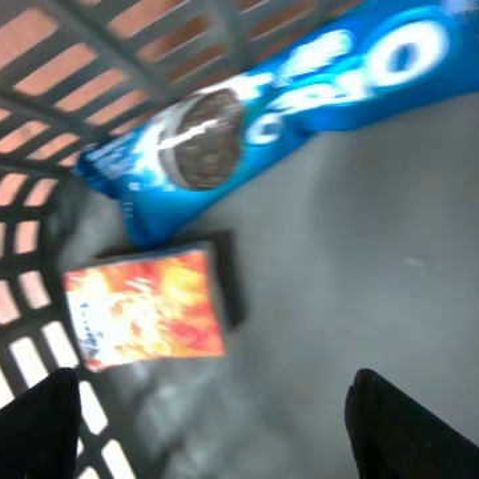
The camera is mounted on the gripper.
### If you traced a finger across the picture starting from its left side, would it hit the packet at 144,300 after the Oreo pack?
No

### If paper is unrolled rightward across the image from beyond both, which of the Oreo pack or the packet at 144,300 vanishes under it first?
The packet

